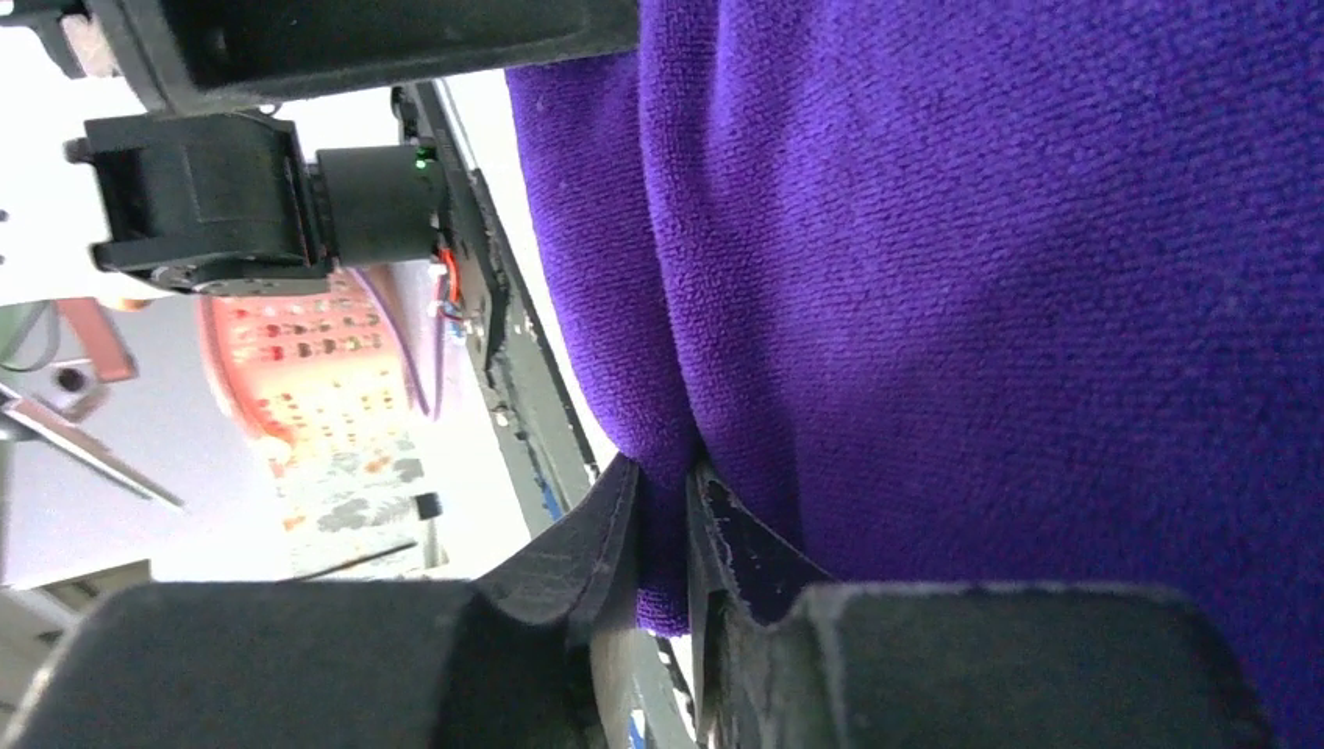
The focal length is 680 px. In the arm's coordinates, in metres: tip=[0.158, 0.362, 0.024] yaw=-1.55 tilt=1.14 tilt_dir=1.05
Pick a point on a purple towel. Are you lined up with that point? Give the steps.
Purple towel: at (931, 233)
Where the gripper would land if it went straight down: (690, 454)
Gap right in the picture: about 0.054 m
Gap up in the picture: about 0.057 m
Picture right, in the arm's axes = (cos(yaw), sin(yaw)) = (cos(-1.55), sin(-1.55)) = (0.021, -1.000)
Picture up, in the arm's axes = (-sin(yaw), cos(yaw)) = (1.000, 0.021)
Move = gap right * picture right + gap up * picture up = 0.054 * (0.021, -1.000) + 0.057 * (1.000, 0.021) = (0.058, -0.053) m
Goal = tip + move = (0.158, 0.362) + (0.058, -0.053) = (0.216, 0.309) m
Length of the move = sqrt(0.058^2 + (-0.053)^2) = 0.079 m
Lined up (within 0.02 m)? 0.079 >= 0.02, so no
